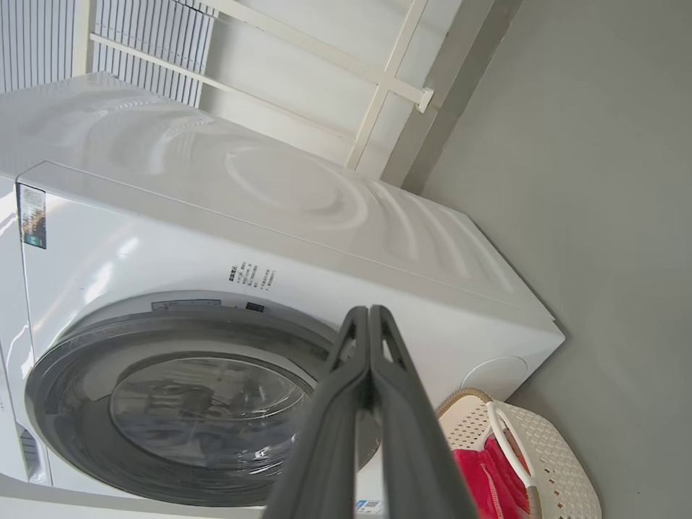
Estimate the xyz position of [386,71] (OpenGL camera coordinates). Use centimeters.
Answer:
(12.4, 56.6, -105.8)

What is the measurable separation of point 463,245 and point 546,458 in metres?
0.347

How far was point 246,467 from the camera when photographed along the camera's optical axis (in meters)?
0.608

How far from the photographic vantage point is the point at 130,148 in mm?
453

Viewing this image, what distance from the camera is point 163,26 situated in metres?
1.010

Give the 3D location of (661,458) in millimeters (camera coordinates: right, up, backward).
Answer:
(344, -217, -362)

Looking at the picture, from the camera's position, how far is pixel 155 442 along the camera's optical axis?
0.568 meters

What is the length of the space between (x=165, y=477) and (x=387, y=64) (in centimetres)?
114.8

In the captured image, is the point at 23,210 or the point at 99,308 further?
the point at 99,308

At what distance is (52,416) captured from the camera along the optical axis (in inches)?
17.47

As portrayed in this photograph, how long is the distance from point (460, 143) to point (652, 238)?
64.9 centimetres

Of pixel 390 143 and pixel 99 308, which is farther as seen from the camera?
pixel 390 143

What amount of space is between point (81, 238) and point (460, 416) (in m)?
0.538

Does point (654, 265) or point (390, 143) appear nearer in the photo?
point (654, 265)

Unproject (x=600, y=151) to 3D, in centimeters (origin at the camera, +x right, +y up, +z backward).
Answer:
(40.8, 17.4, -54.7)

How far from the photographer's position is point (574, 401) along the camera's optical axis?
0.481m

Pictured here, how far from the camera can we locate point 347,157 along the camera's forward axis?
122.3cm

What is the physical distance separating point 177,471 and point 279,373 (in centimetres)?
32.2

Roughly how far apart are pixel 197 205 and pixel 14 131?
214 millimetres

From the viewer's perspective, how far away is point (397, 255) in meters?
0.494

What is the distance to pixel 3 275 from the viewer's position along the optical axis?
0.381 meters

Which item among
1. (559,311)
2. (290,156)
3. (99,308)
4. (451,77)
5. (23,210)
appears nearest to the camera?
(23,210)

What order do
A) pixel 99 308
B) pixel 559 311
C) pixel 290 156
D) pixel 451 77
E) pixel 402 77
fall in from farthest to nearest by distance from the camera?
pixel 402 77 → pixel 451 77 → pixel 290 156 → pixel 559 311 → pixel 99 308
